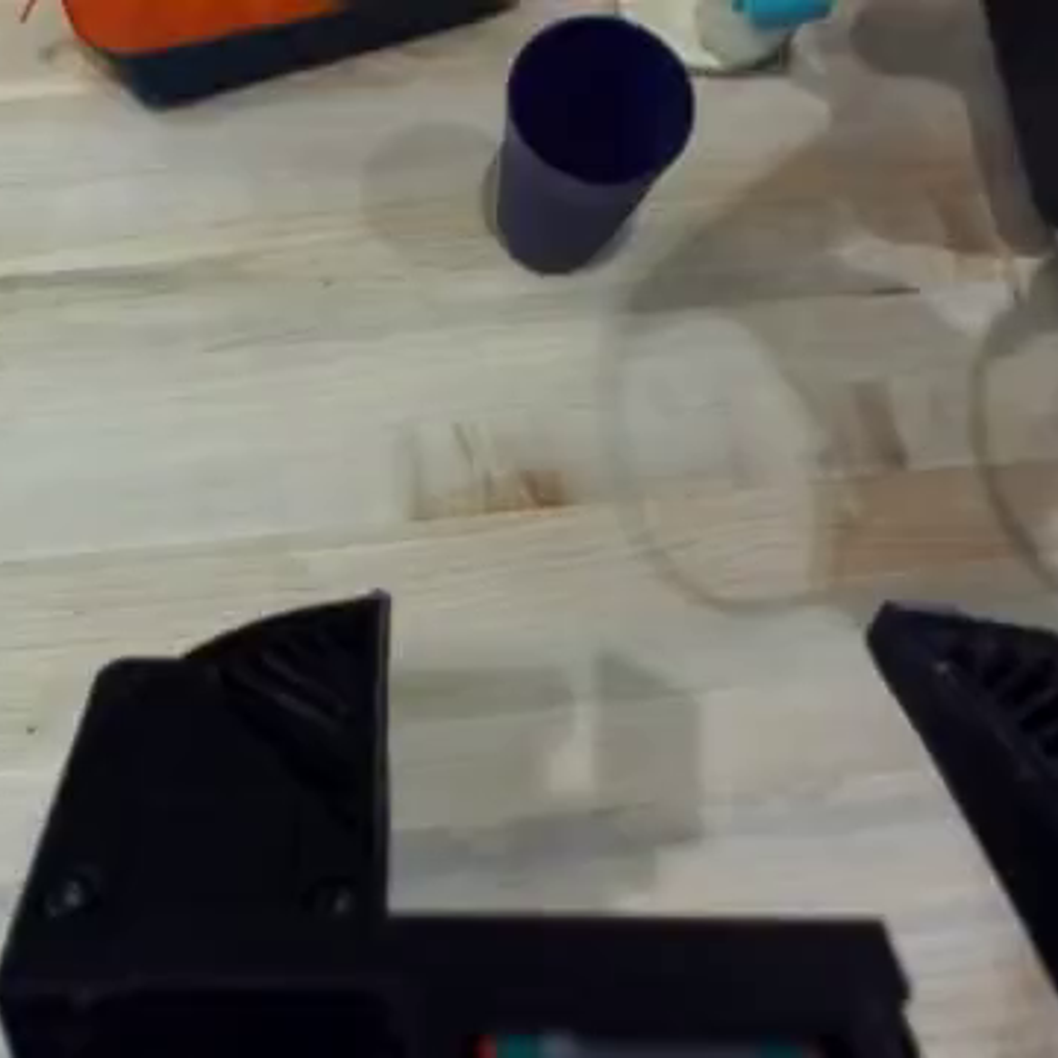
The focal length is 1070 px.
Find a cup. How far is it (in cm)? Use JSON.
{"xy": [601, 101], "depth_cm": 47.0}
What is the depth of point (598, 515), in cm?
50.0
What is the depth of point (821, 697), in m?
0.489
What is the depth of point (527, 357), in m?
0.512
